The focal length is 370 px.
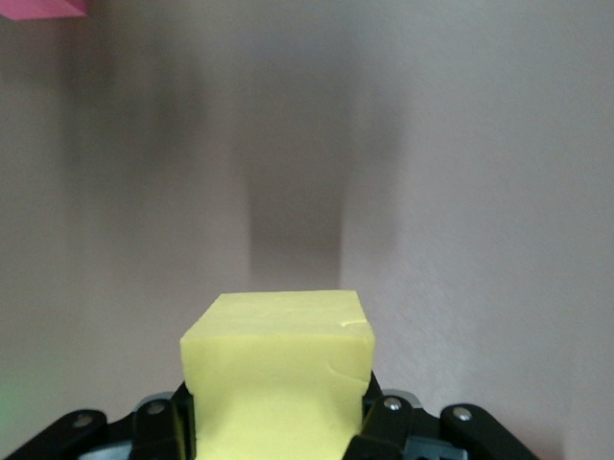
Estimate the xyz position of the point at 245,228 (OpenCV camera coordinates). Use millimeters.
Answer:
(-47, -2, 275)

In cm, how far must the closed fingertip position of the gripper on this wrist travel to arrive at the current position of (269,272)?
11.7

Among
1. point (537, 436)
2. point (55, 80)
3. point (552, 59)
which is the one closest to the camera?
point (552, 59)

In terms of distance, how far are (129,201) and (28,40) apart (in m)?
0.148

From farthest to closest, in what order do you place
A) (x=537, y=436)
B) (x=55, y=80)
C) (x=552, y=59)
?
(x=55, y=80) → (x=537, y=436) → (x=552, y=59)

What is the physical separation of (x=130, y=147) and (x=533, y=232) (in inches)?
11.58

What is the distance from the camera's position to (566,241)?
0.779 feet

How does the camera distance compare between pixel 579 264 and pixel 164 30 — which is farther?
pixel 164 30

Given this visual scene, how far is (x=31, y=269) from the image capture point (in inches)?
12.22

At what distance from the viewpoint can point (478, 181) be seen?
243mm

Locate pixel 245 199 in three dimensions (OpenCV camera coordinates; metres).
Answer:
(-0.047, -0.023, 0.272)

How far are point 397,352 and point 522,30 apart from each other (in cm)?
22.6

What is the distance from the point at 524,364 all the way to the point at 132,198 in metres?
0.309

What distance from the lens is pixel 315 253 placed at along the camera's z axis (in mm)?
267

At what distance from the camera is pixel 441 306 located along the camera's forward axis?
0.256 metres

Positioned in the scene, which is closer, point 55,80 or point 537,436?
point 537,436

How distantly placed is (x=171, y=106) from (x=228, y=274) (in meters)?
0.132

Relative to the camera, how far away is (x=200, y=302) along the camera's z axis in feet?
0.943

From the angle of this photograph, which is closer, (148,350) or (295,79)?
(295,79)

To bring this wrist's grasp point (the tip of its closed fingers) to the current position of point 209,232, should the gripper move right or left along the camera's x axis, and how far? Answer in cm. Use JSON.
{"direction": "left", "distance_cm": 6.4}

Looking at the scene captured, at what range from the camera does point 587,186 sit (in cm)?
23.2

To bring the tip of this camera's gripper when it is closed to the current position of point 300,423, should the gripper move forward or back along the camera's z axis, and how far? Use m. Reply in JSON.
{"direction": "back", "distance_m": 0.047}

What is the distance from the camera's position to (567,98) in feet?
0.750

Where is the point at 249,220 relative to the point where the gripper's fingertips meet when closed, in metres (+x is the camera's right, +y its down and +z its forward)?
(-0.033, -0.068, 0.110)

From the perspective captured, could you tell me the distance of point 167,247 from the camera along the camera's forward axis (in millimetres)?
287

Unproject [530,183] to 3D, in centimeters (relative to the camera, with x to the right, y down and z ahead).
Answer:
(14.2, -3.1, 23.8)

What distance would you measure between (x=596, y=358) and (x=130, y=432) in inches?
10.90
